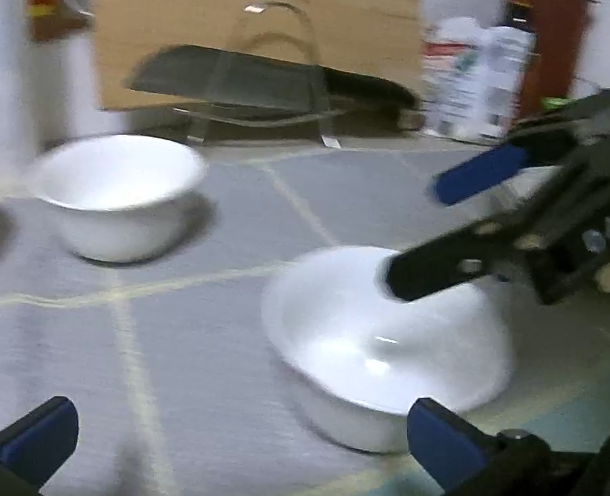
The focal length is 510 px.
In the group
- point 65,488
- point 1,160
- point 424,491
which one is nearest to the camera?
point 65,488

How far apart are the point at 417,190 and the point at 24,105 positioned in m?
0.359

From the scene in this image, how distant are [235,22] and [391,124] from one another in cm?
25.4

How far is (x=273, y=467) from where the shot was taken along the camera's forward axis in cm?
20.3

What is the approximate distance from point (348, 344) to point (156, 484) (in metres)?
0.117

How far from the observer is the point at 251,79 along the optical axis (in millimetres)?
447

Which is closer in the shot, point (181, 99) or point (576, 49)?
point (181, 99)

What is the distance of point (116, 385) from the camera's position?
22.6 cm

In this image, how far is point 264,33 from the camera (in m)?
0.450

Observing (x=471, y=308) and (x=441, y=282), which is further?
(x=471, y=308)

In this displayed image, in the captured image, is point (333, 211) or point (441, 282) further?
point (333, 211)

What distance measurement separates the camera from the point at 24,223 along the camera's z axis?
13.06 inches

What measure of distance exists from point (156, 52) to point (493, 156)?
0.976ft

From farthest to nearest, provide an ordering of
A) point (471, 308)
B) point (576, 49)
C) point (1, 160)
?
point (576, 49)
point (1, 160)
point (471, 308)

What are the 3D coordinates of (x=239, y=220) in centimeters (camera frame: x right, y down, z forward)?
(-4.8, -2.0, 37.2)

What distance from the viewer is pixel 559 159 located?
222 mm

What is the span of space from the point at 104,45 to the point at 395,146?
0.323 m

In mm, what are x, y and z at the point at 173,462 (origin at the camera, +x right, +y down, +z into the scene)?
(-54, 90, 196)

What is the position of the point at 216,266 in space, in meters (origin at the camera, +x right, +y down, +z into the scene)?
(-0.056, 0.012, 0.320)

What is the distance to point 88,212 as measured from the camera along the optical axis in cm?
26.0

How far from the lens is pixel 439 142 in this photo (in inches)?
23.32

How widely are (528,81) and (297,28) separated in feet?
1.092

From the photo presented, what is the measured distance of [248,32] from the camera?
1.451ft
